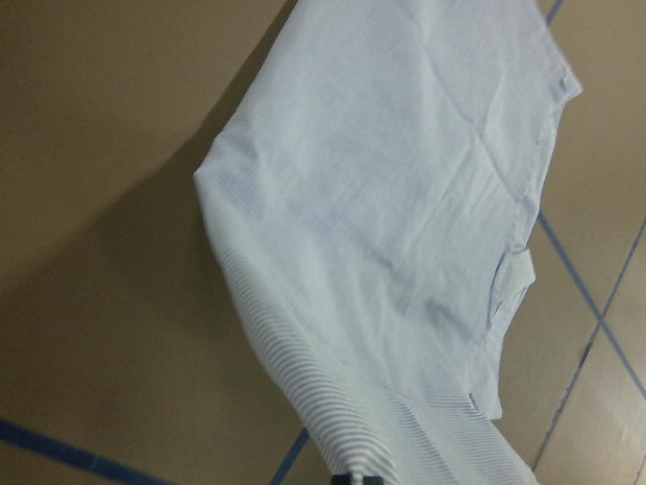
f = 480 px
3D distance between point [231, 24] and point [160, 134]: 84 millimeters
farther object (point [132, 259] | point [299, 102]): point [299, 102]
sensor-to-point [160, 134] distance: 289 millimeters
